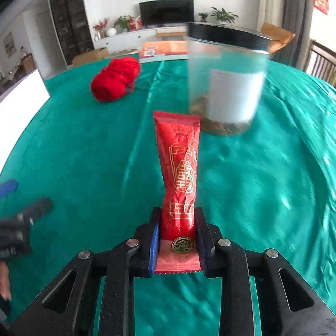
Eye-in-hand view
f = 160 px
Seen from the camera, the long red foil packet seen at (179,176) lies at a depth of 10.0 cm.
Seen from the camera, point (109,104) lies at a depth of 23.4 cm.
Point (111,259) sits 6.1 cm from the camera.
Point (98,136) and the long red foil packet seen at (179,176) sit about 13.9 cm from each other.
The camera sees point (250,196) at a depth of 12.5 cm.
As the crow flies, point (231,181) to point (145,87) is 21.2 cm.
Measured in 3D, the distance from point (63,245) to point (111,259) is 9.5 cm.
